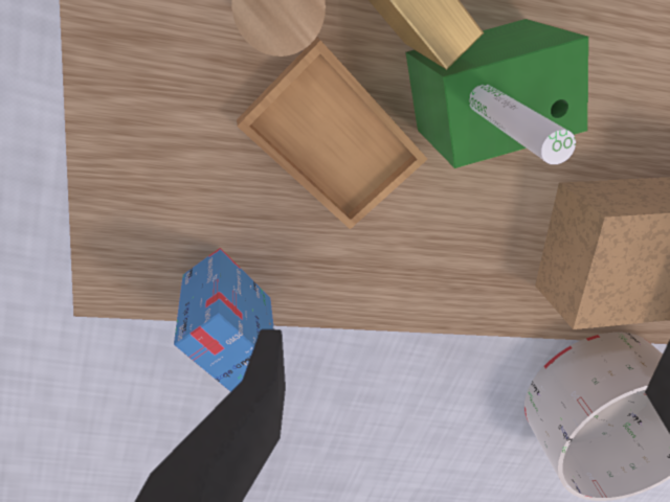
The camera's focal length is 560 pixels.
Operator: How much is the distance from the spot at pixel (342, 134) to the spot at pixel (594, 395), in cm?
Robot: 25 cm
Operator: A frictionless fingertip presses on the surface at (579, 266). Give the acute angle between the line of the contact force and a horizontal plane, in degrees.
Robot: 0 deg
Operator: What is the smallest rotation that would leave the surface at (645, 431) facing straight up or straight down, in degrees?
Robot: 87 deg
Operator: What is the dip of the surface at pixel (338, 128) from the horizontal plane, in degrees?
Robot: 0 deg
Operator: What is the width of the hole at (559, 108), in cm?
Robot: 1 cm
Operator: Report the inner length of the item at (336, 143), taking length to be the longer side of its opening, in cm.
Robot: 8 cm
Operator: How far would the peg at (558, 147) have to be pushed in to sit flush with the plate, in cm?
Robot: 7 cm
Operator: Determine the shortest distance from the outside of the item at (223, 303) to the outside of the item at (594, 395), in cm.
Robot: 22 cm
